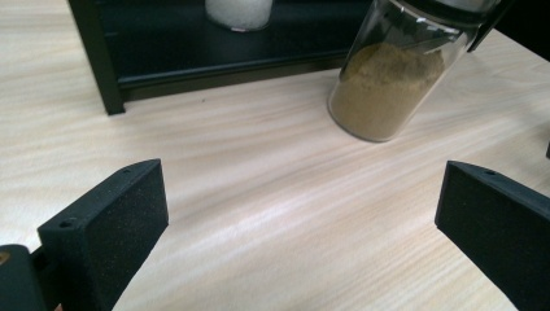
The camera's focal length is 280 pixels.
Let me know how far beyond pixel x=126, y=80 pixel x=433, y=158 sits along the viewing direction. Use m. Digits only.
0.047
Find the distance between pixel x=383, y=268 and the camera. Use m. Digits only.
0.151
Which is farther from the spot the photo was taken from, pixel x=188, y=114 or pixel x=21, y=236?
pixel x=188, y=114
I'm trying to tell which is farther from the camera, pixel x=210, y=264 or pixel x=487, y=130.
pixel x=487, y=130
